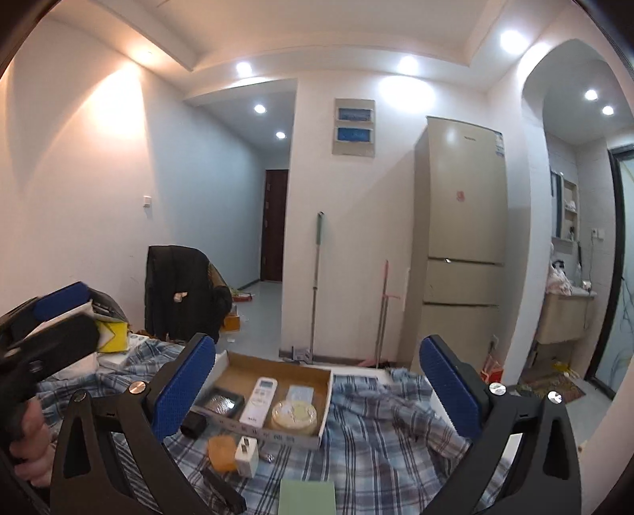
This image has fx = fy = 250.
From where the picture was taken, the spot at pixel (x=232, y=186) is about 3.34 meters away.
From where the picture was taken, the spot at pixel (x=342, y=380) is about 0.49 meters away.
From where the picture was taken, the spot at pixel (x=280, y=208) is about 4.50 meters away.
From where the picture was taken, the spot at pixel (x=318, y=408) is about 0.38 meters away.
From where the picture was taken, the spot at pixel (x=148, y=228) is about 1.82 meters away.
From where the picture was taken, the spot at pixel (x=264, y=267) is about 4.64 meters away.
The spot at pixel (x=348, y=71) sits 1.63 meters from the camera.
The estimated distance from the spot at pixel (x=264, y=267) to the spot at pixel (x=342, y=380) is 4.29 meters.
